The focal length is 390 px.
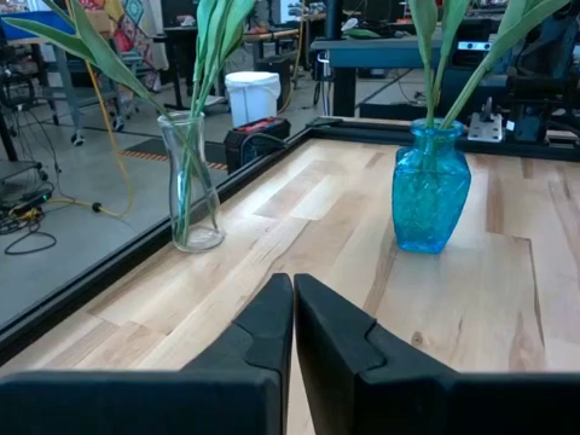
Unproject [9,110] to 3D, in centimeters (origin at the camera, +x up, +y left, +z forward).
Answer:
(101.4, 266.0, 346.4)

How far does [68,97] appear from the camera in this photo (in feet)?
11.383

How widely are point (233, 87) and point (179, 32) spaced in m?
1.455

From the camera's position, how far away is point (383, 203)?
0.516m

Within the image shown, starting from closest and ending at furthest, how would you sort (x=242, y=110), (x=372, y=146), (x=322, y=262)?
(x=322, y=262), (x=372, y=146), (x=242, y=110)

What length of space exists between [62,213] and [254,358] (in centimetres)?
274.4

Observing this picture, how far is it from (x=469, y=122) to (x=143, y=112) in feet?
14.979

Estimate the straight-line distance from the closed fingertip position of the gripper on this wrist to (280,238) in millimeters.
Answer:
331

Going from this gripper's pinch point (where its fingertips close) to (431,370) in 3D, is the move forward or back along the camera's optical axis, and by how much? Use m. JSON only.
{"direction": "back", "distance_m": 0.052}

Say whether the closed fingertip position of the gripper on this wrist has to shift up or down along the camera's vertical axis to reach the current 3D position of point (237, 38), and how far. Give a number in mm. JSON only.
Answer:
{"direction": "up", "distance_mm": 170}

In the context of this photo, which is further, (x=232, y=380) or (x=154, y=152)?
(x=154, y=152)

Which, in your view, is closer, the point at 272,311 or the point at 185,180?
the point at 272,311

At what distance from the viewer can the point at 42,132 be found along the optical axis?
3.783m

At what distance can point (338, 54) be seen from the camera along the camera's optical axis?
1.062 m

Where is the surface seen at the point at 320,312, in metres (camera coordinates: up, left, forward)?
(-0.019, -0.006, 0.081)

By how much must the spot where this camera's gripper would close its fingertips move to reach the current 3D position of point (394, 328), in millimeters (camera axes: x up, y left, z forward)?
(-67, -81, 205)

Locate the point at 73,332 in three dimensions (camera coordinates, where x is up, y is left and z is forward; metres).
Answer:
(-0.096, 0.180, 0.307)

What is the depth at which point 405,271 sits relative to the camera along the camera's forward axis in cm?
38.4

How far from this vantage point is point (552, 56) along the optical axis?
1.867 ft

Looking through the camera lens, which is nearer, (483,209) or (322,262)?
(322,262)

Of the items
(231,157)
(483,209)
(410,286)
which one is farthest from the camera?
(231,157)

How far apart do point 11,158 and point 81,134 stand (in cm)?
83.7

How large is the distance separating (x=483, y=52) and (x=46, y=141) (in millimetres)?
4112

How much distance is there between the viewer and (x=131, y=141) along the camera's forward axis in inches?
145.41

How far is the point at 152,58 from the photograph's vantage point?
201.99 inches

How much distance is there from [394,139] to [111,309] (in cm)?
57.2

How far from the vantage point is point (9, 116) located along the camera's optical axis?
129.68 inches
